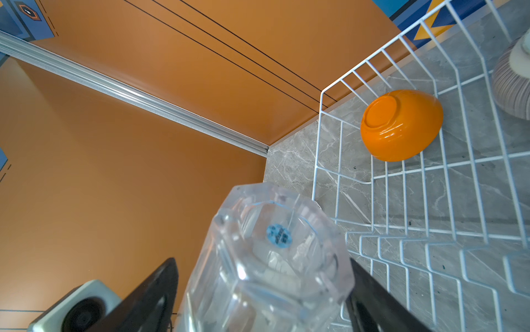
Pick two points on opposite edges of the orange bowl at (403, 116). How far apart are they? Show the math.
Real size ≈ 9.8 cm
Edge pixels: (387, 93), (417, 153)
Size in pixels = √((417 - 387)² + (153 - 93)²) = 67 px
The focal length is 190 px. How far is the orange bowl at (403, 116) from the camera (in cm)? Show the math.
Distance from the camera = focal length × real size / size in pixels = 190 × 9.8 / 67 = 27.8 cm
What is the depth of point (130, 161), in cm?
64.7
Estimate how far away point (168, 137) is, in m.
0.72
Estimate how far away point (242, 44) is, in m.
0.45
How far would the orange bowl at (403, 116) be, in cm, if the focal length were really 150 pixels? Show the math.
Distance from the camera = focal length × real size / size in pixels = 150 × 9.8 / 67 = 21.9 cm
